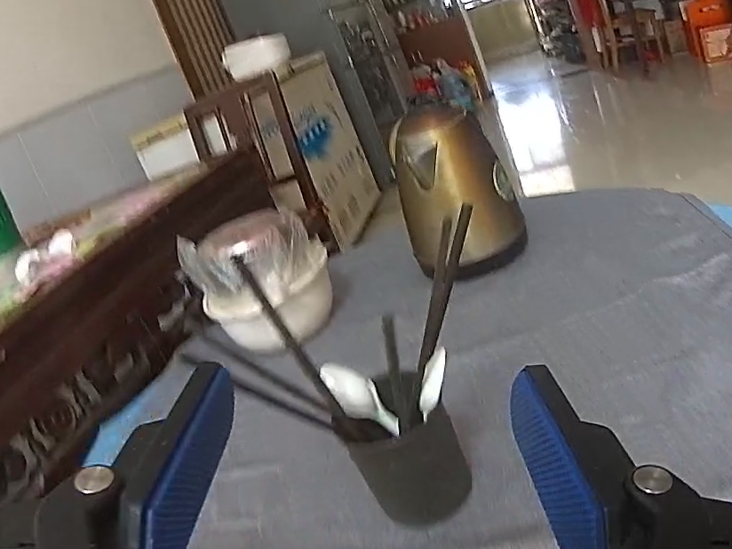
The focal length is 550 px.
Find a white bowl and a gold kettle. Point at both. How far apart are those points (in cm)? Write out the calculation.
White bowl: at (306, 307), depth ≈ 68.6 cm
Gold kettle: at (444, 159), depth ≈ 65.2 cm
Offset in the image plane ≈ 25.1 cm
Depth offset = 68.6 - 65.2 = 3.4 cm
Straight-line distance = sqrt(offset in the image plane^2 + depth offset^2) = sqrt(25.1^2 + 3.4^2) = 25.3 cm
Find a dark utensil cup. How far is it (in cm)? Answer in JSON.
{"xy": [419, 476], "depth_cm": 35.1}
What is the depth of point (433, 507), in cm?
36.2
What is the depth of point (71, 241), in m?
0.81
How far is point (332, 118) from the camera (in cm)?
270.2
